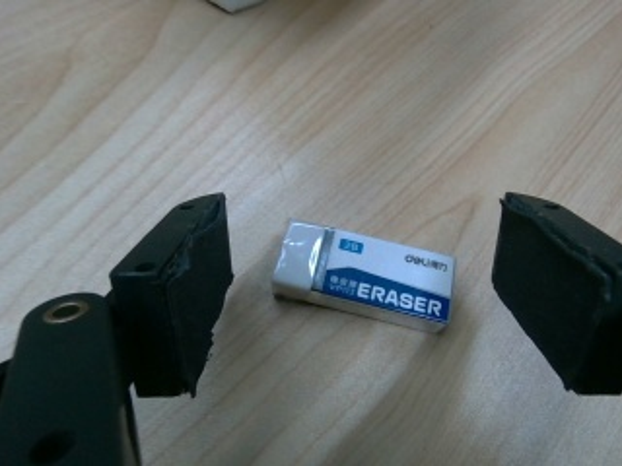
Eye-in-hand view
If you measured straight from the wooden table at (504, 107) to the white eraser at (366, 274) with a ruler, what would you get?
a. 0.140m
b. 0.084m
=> b.
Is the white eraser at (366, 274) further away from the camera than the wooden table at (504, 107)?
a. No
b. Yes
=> a.
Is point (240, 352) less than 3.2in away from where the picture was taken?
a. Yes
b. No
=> b.
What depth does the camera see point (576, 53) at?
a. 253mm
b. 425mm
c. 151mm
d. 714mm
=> c.
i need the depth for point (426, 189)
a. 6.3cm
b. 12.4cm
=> b.
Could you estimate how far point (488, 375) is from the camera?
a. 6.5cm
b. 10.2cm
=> b.
